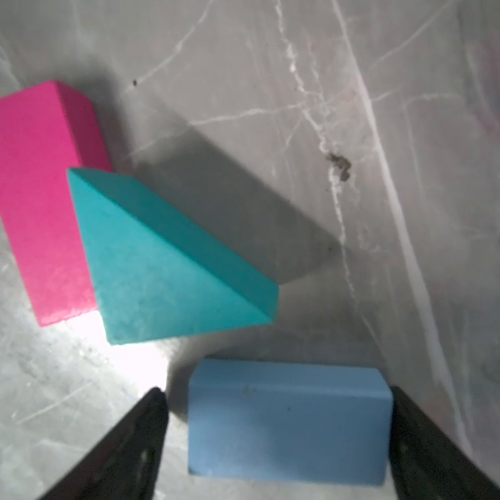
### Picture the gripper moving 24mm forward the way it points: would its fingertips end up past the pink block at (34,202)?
yes

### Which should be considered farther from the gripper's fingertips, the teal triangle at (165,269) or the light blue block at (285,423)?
teal triangle

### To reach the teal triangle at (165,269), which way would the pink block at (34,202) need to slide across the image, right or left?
right

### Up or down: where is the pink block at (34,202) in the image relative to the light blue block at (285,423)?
up

